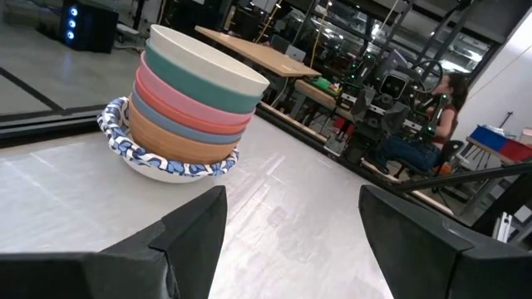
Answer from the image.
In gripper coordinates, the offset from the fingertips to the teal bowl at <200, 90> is 8.3 cm to the left, 1.9 cm up and 19.7 cm forward.
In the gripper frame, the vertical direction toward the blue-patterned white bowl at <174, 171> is down.
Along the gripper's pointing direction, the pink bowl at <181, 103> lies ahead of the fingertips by 19.9 cm.
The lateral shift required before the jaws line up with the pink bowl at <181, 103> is 10.6 cm to the left.
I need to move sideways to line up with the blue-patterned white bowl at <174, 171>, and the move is 12.2 cm to the left.
